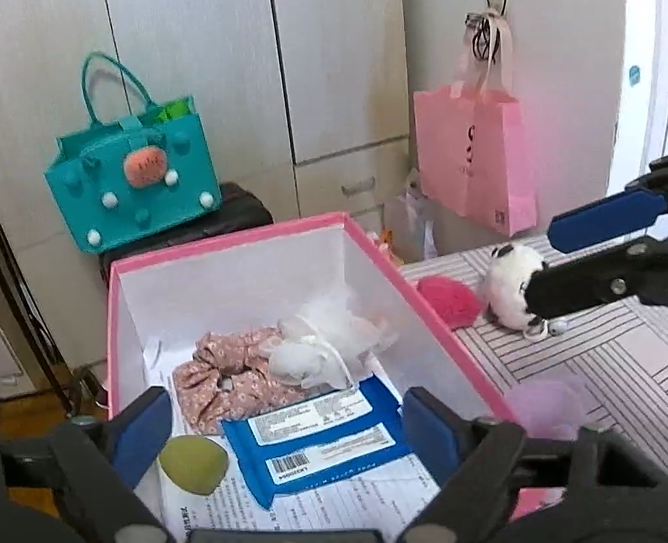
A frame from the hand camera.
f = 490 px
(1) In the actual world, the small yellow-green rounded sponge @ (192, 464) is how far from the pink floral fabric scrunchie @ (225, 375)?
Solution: The distance from the small yellow-green rounded sponge @ (192, 464) to the pink floral fabric scrunchie @ (225, 375) is 8.9 centimeters.
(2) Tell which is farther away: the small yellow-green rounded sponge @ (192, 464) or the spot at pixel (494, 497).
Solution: Checking the small yellow-green rounded sponge @ (192, 464) against the spot at pixel (494, 497), the farther from the camera turns out to be the small yellow-green rounded sponge @ (192, 464).
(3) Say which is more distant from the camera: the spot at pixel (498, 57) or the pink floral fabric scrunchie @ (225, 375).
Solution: Looking at the spot at pixel (498, 57) and the pink floral fabric scrunchie @ (225, 375), the one further back is the spot at pixel (498, 57).
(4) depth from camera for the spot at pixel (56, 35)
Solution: The camera depth at the spot at pixel (56, 35) is 78.3 centimeters.
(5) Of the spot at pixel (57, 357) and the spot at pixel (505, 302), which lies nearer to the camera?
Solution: For the spot at pixel (57, 357) versus the spot at pixel (505, 302), closer to the camera is the spot at pixel (505, 302).
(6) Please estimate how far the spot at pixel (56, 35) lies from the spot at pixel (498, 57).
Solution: As the crow flies, the spot at pixel (56, 35) to the spot at pixel (498, 57) is 87.4 centimeters.
